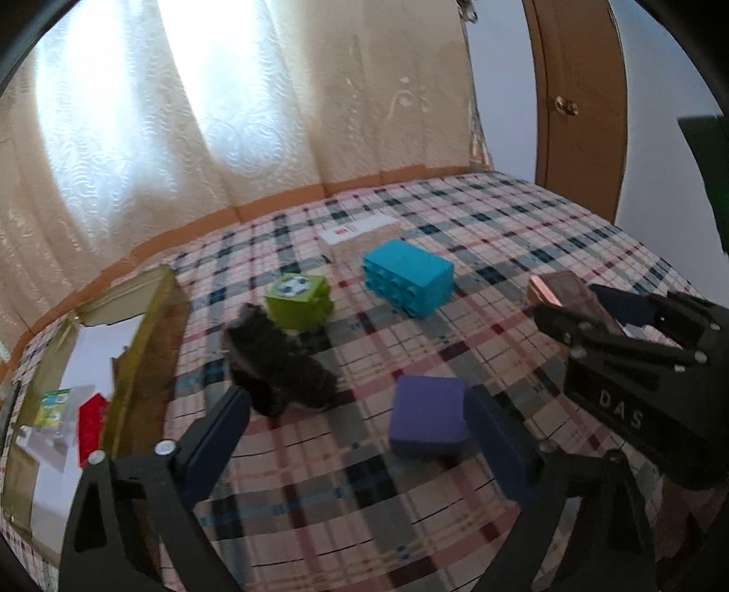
The photo places pixel (415, 546) at a depth of 9.3 cm.
The photo places pixel (358, 123) at a depth of 37.7 cm.
The photo places pixel (581, 389) at a depth of 7.6 cm.
